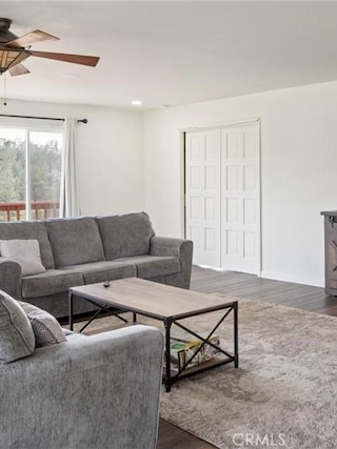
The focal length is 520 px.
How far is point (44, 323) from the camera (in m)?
2.07
